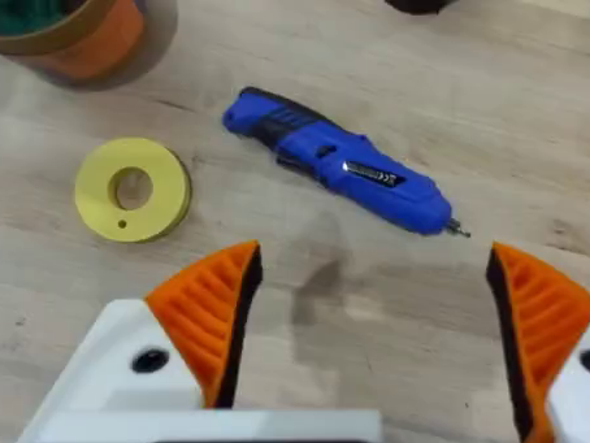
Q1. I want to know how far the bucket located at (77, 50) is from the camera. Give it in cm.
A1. That's 35.1 cm.

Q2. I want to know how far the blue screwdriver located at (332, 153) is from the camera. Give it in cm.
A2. That's 38.1 cm.

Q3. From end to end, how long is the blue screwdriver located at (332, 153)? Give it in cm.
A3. 21.5 cm.

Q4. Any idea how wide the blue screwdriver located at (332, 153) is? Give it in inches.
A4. Roughly 2.1 in.

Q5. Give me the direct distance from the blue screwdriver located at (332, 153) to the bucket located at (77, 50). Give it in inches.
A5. Straight line: 8.0 in.

